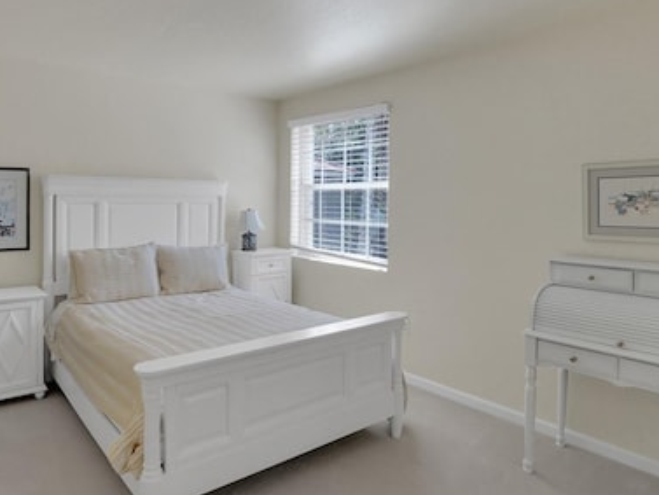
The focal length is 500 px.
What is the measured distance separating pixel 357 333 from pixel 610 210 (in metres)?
1.55

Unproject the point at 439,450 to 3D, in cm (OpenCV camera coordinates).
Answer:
(60, 113, 304)

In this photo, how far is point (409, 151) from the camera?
391 cm

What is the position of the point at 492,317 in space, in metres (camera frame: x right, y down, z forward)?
(1.05, 0.44, 3.53)

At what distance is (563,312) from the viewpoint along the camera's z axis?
2834 millimetres

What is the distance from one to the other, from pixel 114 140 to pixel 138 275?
1189 mm

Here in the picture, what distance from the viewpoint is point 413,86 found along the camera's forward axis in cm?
384

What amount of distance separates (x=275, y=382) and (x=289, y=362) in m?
0.11

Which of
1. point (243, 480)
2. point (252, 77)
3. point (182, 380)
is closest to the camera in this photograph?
point (182, 380)

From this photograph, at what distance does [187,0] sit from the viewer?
96.8 inches

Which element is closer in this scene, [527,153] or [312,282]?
[527,153]

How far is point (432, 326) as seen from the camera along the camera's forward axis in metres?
3.87

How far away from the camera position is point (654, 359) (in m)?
2.50

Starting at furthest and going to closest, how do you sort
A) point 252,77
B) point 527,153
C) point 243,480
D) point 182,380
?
point 252,77
point 527,153
point 243,480
point 182,380

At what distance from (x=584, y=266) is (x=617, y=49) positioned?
1204mm

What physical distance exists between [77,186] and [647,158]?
372 centimetres

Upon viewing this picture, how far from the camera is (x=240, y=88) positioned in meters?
4.49

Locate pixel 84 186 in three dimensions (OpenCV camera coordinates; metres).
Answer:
(-1.93, -0.48, 3.71)

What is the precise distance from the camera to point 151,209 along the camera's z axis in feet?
13.6

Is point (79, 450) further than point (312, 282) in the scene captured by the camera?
No

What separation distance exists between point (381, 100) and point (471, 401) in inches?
92.0

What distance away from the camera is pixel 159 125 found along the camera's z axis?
167 inches

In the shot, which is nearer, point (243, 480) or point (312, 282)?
point (243, 480)
